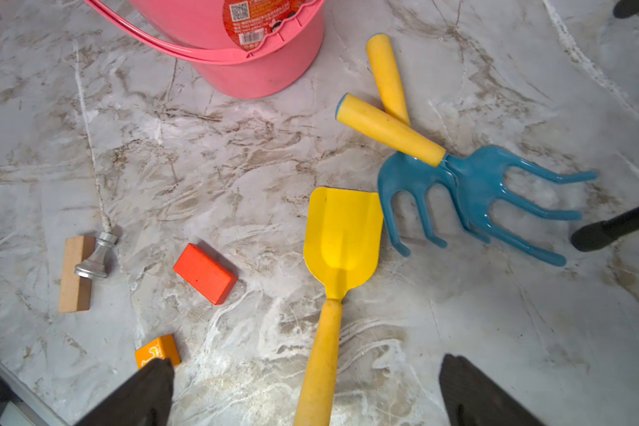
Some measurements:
the yellow plastic scoop offset from gripper (L/R) ... Right 0.033 metres.
approach-axis distance from the fingertips to the yellow plastic scoop ... 0.181 metres.
